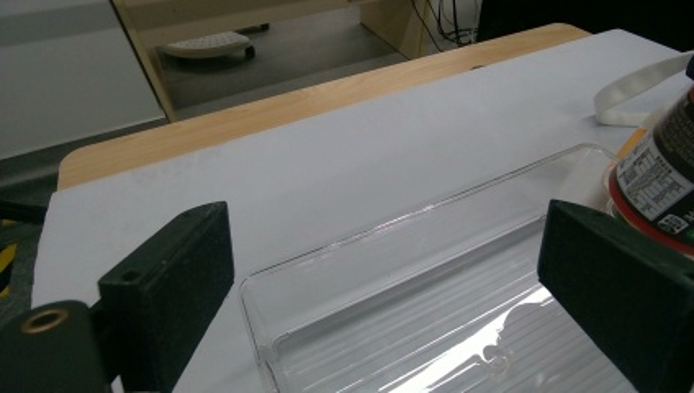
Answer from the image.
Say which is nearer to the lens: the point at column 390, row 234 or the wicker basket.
I don't see the wicker basket anywhere in the frame.
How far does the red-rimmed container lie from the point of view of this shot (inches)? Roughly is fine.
~6 inches
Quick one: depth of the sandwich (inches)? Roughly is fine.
I can't spot any sandwich.
